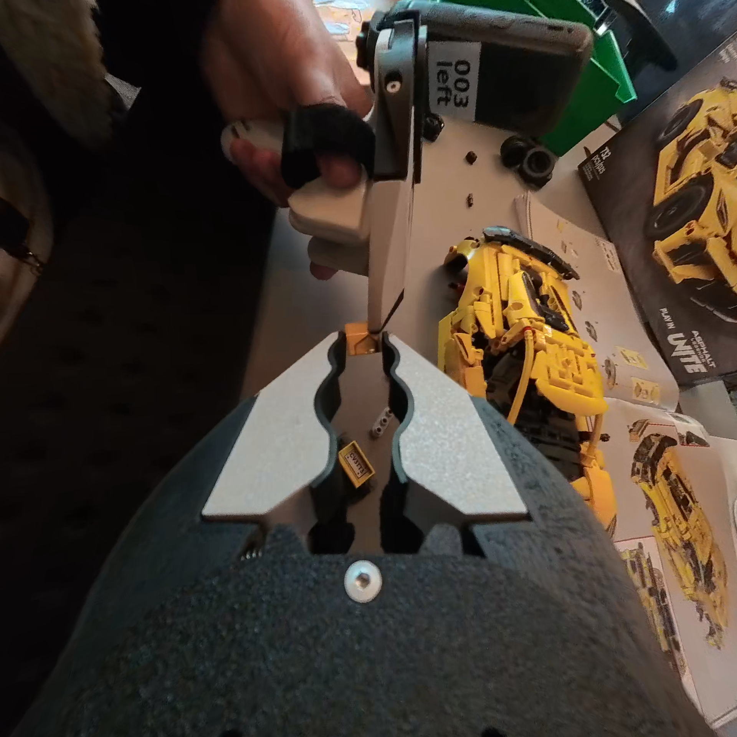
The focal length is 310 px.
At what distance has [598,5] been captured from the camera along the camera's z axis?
0.703 metres

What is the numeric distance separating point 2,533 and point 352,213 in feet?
0.604

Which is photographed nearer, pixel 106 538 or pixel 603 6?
pixel 106 538

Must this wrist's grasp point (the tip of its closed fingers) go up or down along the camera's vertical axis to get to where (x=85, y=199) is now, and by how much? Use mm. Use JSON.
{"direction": "up", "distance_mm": 75}

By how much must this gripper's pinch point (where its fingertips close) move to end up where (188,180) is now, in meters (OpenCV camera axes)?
(-0.112, -0.103, 0.042)

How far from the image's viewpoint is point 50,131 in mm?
173

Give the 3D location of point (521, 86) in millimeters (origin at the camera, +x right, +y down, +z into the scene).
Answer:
(82, -152, 167)

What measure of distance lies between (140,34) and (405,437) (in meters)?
0.258

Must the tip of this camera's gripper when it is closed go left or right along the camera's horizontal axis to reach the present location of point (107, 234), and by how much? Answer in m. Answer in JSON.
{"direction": "left", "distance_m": 0.137}

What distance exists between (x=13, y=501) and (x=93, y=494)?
24mm

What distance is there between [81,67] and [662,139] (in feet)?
2.046

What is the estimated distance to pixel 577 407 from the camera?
20.3 centimetres

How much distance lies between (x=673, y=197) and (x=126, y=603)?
628 millimetres

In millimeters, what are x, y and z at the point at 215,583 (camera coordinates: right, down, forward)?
(-24, 34, 49)

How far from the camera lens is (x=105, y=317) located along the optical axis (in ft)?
0.494

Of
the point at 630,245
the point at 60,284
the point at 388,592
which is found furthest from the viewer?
the point at 630,245

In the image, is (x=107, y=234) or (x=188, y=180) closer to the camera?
(x=107, y=234)

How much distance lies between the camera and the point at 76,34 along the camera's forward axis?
0.135m

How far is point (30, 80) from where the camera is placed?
141 millimetres

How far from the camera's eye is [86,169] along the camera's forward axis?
0.182m

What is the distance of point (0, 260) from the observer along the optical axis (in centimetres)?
15.0

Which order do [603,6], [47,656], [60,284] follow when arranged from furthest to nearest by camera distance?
[603,6] > [60,284] > [47,656]

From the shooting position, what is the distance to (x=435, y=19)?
0.538 ft

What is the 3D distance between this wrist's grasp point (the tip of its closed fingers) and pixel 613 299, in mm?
420

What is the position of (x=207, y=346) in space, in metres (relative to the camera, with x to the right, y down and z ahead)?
(-0.087, -0.012, 0.167)

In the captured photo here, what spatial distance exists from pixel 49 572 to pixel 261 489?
4.61 inches

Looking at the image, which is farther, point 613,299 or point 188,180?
point 613,299
